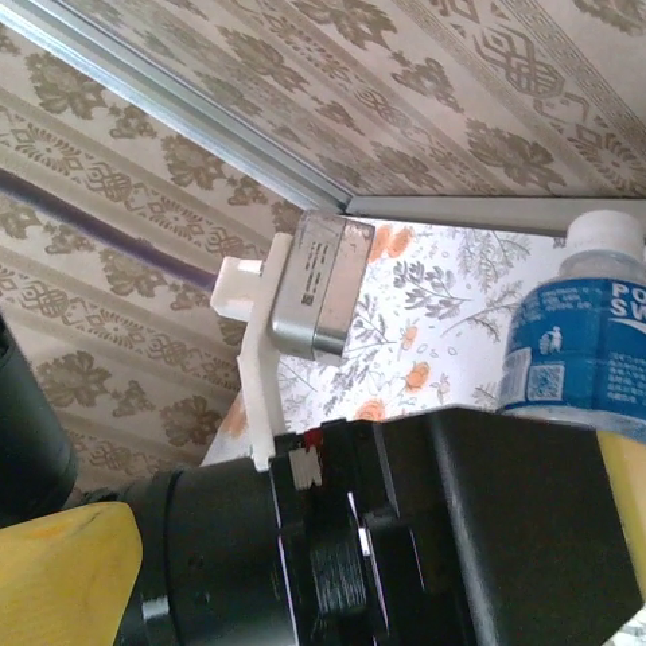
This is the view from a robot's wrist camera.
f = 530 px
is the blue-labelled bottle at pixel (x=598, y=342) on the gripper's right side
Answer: yes
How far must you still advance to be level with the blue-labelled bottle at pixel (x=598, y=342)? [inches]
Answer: 3.0
